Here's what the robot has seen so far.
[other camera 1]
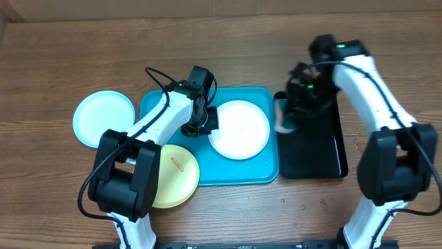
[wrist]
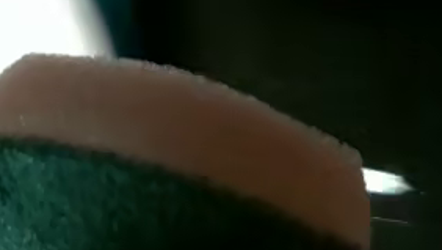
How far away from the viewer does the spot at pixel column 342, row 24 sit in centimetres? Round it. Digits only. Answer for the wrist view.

16

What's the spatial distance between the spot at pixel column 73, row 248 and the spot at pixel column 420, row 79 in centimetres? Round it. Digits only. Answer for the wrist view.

13

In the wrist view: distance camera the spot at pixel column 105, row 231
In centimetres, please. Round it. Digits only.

6

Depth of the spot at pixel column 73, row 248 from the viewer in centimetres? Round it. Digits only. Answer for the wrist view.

6

